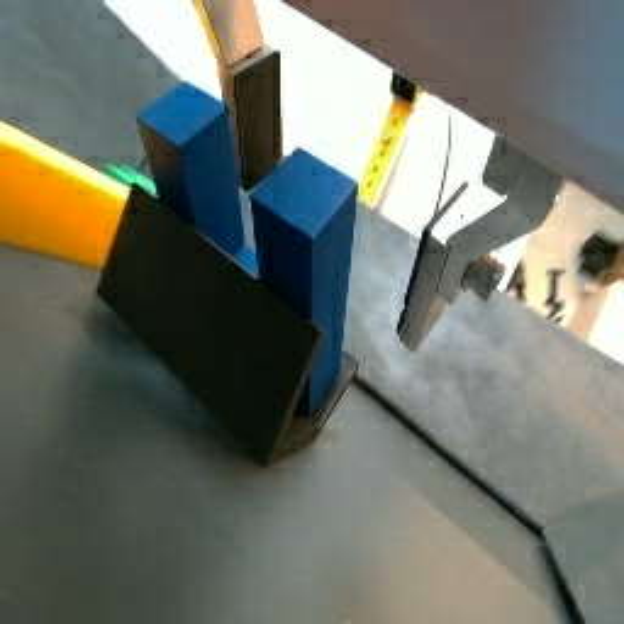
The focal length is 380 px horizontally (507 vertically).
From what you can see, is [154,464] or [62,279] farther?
[62,279]

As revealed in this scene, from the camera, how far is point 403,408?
14.39 inches

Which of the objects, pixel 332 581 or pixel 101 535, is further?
pixel 332 581

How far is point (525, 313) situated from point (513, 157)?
0.419 m

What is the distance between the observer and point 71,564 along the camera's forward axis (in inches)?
3.16

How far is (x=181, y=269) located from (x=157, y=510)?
0.311 feet

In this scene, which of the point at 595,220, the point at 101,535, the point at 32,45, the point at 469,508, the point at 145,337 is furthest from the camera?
the point at 595,220

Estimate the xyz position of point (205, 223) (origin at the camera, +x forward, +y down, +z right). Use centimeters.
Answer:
(18.9, -3.4, -4.9)

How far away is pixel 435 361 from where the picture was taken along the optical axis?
394 mm

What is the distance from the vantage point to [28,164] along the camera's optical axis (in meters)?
0.180

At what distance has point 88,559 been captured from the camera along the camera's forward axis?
0.083 m

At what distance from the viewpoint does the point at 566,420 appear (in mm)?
365

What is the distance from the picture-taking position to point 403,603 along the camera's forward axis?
0.442 feet

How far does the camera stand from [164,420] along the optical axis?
143mm

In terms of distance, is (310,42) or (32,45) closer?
(32,45)

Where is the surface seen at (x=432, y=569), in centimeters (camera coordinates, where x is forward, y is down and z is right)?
(16.8, 8.5, 5.7)

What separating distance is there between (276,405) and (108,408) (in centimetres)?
6.2

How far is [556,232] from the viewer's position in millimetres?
1028

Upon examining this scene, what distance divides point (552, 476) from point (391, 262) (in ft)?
0.765

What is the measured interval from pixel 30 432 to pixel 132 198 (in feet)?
0.377

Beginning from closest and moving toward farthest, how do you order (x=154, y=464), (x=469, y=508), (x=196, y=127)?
1. (x=154, y=464)
2. (x=196, y=127)
3. (x=469, y=508)

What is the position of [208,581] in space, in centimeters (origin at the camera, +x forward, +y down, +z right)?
(9.6, 5.1, -2.4)

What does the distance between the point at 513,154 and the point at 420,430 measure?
310 mm
